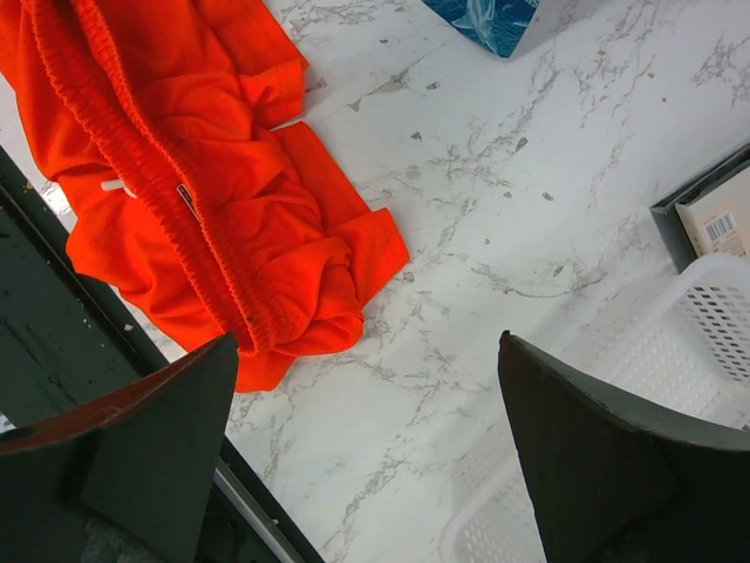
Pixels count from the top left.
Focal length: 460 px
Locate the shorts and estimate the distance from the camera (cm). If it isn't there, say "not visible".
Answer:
x=260, y=241, 37 cm
